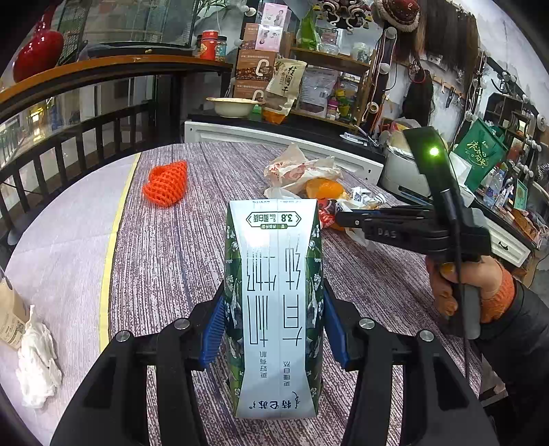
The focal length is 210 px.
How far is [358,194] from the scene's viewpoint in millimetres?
289

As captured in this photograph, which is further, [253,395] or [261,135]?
[261,135]

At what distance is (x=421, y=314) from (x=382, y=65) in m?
1.01

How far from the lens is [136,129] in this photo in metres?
1.06

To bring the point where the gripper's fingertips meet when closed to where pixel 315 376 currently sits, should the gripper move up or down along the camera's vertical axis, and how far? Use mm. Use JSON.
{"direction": "down", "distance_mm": 39}

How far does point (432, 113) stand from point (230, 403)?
1263 millimetres

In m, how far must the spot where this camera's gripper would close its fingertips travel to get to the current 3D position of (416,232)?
0.12

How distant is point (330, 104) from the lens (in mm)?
810

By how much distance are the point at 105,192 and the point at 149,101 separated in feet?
3.90

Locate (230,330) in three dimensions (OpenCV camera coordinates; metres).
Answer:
(-0.022, 0.049, 0.094)

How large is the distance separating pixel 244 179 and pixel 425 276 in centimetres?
34.9

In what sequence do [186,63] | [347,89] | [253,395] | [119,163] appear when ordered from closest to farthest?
[253,395] < [119,163] < [186,63] < [347,89]

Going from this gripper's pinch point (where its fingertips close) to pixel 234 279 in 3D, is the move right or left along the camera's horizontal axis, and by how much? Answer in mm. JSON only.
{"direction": "left", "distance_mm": 19}

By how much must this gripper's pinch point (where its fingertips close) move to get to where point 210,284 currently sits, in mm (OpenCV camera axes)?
(-64, 19, 65)

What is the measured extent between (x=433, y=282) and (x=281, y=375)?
0.17 metres

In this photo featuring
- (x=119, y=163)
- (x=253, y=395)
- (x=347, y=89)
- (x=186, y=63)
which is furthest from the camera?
(x=347, y=89)

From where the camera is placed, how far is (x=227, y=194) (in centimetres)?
33.1

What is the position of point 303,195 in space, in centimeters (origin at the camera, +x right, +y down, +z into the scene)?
(4.1, -5.2, 30.8)

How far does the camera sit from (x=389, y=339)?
6.4cm

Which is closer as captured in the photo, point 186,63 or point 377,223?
point 377,223

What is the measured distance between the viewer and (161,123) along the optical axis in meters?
1.10

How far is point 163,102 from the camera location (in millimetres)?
1025

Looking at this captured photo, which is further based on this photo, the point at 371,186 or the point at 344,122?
the point at 344,122

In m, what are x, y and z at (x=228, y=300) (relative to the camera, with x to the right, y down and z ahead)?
(-0.023, 0.034, 0.097)

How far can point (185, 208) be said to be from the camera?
284 millimetres

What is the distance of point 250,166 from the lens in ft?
1.42

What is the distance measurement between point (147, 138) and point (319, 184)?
1.42 meters
